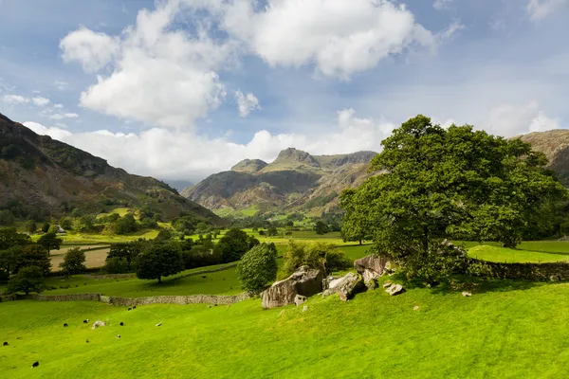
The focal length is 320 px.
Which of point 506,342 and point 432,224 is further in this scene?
point 432,224

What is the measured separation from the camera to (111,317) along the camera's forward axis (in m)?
63.1

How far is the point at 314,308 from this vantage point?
36.5 meters

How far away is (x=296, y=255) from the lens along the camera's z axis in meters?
68.5

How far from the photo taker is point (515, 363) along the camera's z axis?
1962 cm

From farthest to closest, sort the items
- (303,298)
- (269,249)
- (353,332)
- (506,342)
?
(269,249) > (303,298) > (353,332) > (506,342)

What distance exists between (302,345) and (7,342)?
52649 mm

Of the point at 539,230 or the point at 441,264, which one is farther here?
the point at 539,230

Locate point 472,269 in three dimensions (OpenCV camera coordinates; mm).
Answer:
(18971, 8076, 32625)

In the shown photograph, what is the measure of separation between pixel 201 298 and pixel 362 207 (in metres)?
43.4

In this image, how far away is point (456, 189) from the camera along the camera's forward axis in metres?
31.6

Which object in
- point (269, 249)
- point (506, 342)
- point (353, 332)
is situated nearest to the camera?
point (506, 342)

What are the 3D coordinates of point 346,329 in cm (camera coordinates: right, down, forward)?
(581, 1308, 3028)

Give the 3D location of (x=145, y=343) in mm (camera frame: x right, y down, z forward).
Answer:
(-16965, 18818, 39531)

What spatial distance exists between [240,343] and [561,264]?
108 ft

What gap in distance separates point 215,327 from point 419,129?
3455 cm

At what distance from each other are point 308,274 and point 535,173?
32.6 meters

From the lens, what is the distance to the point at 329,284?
42.8 meters

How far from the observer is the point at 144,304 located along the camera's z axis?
71.4 m

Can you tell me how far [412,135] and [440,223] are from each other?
34.0ft

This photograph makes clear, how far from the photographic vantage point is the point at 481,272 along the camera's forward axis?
1366 inches

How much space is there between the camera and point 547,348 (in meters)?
20.2

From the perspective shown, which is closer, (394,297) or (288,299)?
(394,297)
